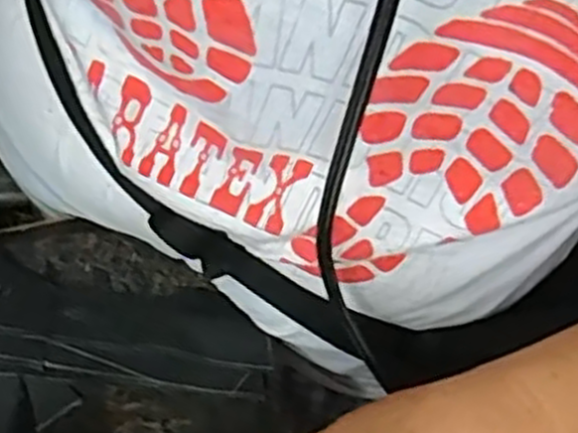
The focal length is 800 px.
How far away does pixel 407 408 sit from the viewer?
0.282 metres

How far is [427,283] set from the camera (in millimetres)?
335

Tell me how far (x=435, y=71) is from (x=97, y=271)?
0.218 meters

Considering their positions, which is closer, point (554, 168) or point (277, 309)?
point (554, 168)

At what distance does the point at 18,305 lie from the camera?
37.0 centimetres

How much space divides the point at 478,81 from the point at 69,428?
9.46 inches

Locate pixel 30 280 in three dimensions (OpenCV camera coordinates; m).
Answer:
(-0.126, 0.031, 0.383)

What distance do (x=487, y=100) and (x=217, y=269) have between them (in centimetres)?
14.8

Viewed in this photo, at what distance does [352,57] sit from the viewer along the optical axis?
0.810ft

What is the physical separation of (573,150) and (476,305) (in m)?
0.124

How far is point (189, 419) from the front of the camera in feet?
1.203

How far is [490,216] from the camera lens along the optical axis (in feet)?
0.918

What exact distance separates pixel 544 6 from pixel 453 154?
0.201ft

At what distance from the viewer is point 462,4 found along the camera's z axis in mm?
227

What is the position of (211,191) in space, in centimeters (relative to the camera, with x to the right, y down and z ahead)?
(-2.9, -0.9, 29.8)

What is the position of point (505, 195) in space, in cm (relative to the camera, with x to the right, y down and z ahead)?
(7.3, -0.7, 27.4)

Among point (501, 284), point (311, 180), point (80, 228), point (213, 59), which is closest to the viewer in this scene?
point (213, 59)

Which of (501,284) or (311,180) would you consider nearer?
(311,180)

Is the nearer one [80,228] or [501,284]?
[501,284]

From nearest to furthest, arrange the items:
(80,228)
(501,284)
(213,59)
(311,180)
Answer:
(213,59) → (311,180) → (501,284) → (80,228)

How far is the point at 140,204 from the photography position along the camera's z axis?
344mm

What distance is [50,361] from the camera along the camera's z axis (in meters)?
0.365

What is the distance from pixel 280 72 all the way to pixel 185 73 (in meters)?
0.031
